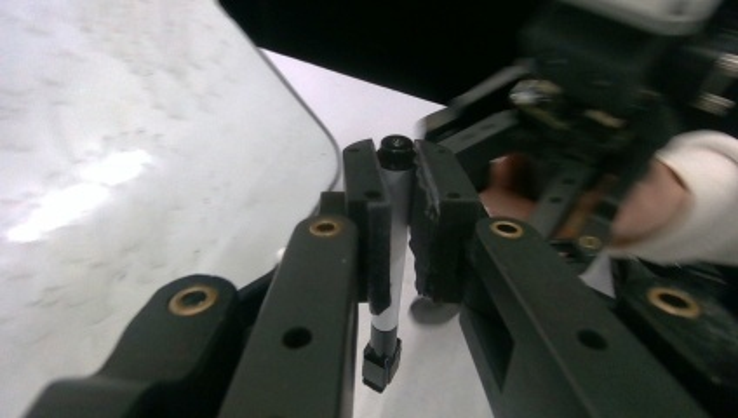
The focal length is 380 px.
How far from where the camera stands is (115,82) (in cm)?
19.5

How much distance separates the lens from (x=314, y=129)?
0.966 feet

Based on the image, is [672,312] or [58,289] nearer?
[672,312]

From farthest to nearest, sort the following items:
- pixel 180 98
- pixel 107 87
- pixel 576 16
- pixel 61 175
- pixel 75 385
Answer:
pixel 180 98 > pixel 107 87 > pixel 61 175 > pixel 576 16 > pixel 75 385

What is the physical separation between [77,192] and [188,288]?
143 millimetres

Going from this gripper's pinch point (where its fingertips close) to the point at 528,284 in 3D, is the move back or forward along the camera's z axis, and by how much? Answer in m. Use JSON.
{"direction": "back", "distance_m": 0.044}

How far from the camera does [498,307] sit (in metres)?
0.069

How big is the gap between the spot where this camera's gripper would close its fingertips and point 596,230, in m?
0.091

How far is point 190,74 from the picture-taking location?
0.230m

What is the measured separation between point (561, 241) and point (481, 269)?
0.273 feet

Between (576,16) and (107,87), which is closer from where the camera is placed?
(576,16)

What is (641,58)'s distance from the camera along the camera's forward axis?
130mm

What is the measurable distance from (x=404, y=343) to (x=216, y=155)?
164 millimetres

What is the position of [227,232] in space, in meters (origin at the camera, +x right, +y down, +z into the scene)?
(-0.080, 0.013, 0.214)

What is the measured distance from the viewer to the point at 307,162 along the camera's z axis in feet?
0.911

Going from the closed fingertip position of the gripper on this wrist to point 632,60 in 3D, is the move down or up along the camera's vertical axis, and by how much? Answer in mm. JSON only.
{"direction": "up", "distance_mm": 47}

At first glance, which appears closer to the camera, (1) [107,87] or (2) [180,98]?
(1) [107,87]

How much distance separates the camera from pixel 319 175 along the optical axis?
28.2cm

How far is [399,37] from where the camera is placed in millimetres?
932

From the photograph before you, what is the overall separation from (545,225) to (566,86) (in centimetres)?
5.9

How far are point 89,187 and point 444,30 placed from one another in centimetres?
88.9

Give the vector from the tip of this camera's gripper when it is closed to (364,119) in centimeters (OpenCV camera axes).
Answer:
(-1.0, -9.8, 32.2)

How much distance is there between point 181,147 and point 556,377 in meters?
0.214

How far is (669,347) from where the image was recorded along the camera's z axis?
0.057 meters

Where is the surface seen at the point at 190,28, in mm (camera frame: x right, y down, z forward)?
(-115, -116, 241)

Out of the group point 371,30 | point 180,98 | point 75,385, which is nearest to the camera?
point 75,385

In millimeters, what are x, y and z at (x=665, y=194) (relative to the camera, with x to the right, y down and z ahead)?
(162, -8, 204)
